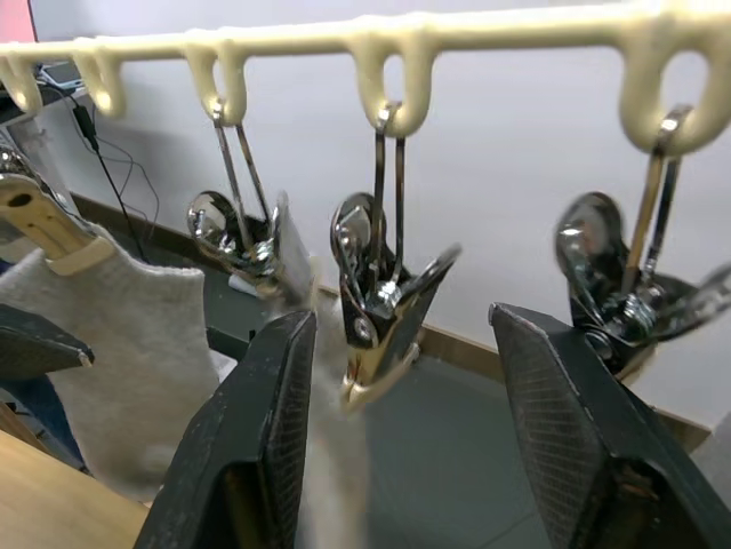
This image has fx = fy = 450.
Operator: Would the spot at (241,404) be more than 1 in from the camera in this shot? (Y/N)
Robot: Y
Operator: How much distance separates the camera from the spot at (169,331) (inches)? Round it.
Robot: I'd say 9 in.
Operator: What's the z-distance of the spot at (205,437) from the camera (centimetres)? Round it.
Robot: I'd say 6 cm.
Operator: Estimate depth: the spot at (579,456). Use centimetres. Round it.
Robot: Roughly 6 cm from the viewpoint.
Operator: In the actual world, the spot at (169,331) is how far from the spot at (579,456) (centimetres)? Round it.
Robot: The distance is about 22 cm.
